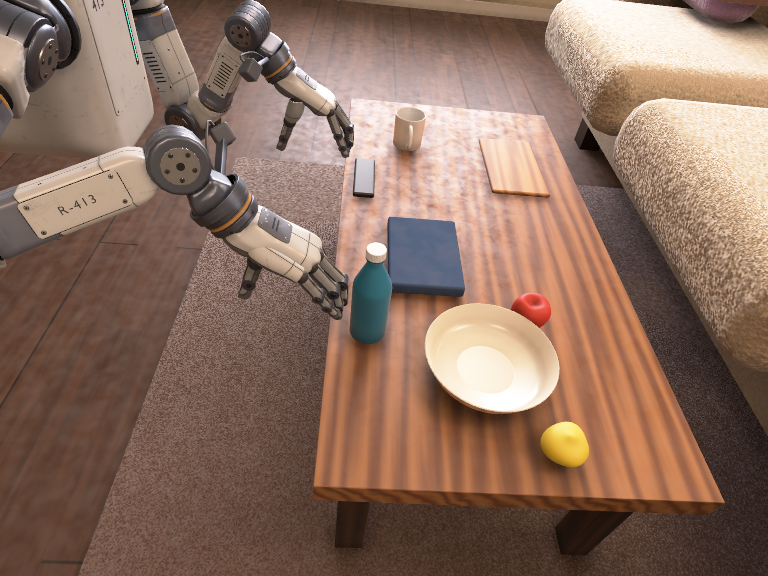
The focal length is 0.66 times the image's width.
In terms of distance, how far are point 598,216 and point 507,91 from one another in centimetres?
119.3

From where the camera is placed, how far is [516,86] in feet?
9.898

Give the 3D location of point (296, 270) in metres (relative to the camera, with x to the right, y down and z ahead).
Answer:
(-0.095, -0.019, 0.559)

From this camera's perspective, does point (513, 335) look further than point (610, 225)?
No

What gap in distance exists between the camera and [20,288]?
1.581m

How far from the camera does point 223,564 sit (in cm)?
108.2

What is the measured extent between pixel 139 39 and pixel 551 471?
39.51 inches

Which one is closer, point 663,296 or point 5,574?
point 5,574

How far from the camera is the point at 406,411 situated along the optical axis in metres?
0.876

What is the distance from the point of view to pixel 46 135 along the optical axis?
71.8 centimetres

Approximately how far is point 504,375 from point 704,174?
0.672m

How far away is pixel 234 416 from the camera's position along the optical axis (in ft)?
4.348

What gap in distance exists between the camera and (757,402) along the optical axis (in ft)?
4.442

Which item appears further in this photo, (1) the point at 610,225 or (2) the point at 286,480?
(1) the point at 610,225

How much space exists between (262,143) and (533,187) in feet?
4.503

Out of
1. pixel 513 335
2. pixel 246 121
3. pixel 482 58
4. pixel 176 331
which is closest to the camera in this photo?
pixel 513 335

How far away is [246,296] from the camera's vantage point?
652mm

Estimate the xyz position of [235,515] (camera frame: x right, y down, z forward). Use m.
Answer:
(-0.333, 0.510, 1.154)

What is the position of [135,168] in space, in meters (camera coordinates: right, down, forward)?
(-0.227, -0.109, 0.470)

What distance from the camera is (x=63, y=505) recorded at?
45.31 inches

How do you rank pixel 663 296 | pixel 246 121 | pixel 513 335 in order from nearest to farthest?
pixel 513 335 → pixel 663 296 → pixel 246 121

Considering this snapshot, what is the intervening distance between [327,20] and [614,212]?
2.424 m

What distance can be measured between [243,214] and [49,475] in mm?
1050
